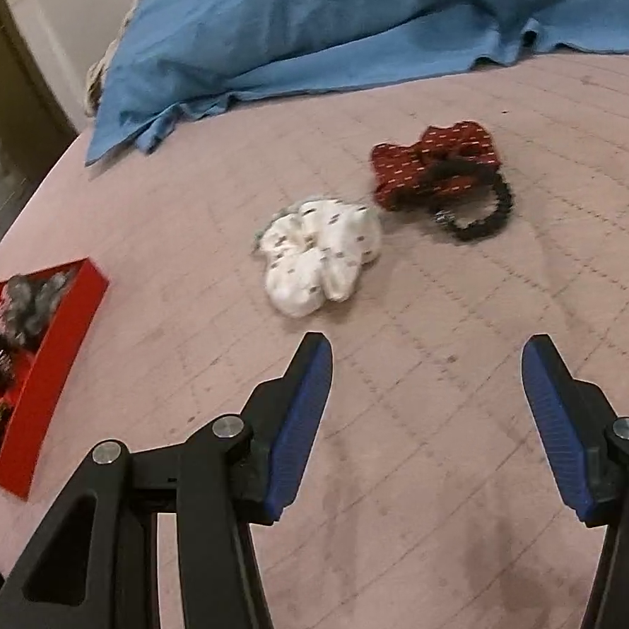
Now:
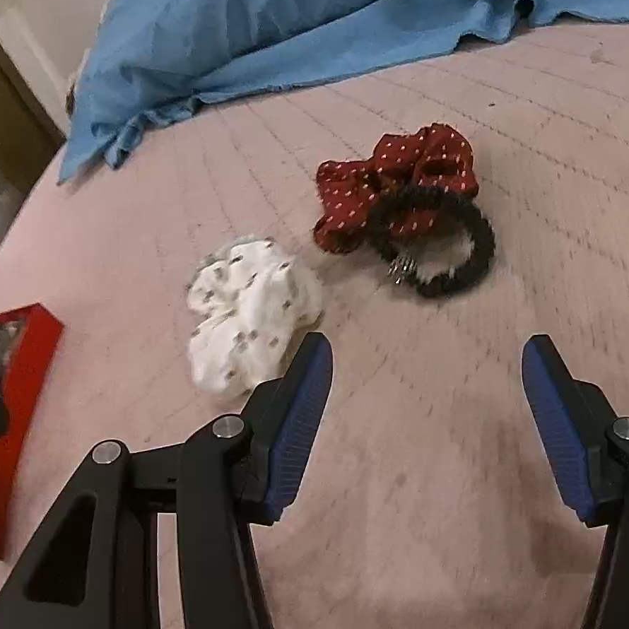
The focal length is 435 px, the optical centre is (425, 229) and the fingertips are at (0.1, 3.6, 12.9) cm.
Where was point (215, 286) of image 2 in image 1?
[289, 232]
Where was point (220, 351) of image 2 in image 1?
[305, 272]
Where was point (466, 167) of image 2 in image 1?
[492, 150]
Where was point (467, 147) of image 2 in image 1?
[490, 138]
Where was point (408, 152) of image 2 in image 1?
[446, 139]
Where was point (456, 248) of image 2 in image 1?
[483, 207]
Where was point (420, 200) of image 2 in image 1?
[462, 169]
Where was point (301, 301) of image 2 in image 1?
[369, 239]
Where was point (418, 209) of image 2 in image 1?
[459, 176]
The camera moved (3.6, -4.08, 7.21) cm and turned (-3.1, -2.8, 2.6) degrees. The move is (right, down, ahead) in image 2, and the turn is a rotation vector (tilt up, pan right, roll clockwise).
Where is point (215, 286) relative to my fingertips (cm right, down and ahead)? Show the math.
Same point in image 1: (289, 232)
Lens distortion: too large to triangulate
Depth by eye ~ 21.8 cm
Right of the camera ~ -11.5 cm
Down from the camera ~ 3.1 cm
From the fingertips = (right, down, depth) - fingertips = (-11.5, 3.1, 21.8) - (0.1, 3.6, 12.9) = (-11.6, -0.5, 8.9) cm
Would the fingertips close on that exact spot? no
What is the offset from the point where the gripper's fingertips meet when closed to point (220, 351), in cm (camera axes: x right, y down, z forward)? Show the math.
Same point in image 1: (305, 272)
Lens distortion: too large to triangulate
Depth by eye ~ 17.3 cm
Right of the camera ~ -9.2 cm
Down from the camera ~ 5.4 cm
From the fingertips = (right, down, depth) - fingertips = (-9.2, 5.4, 17.3) - (0.1, 3.6, 12.9) = (-9.3, 1.8, 4.4) cm
Would the fingertips close on that exact spot? no
